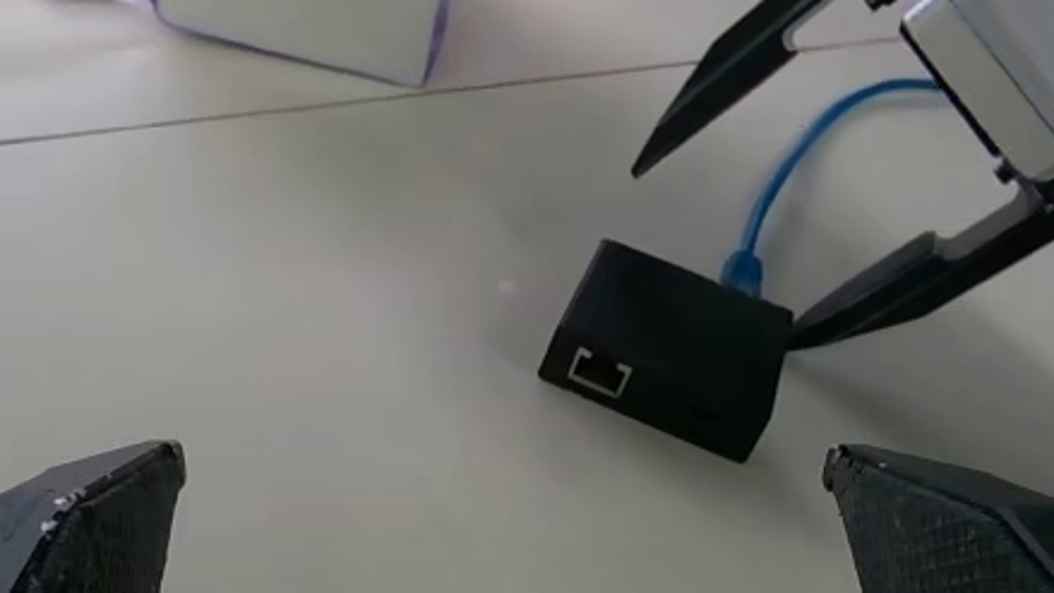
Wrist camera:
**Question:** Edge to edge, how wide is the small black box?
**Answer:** 0.049 m

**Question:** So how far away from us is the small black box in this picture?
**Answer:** 0.211 m

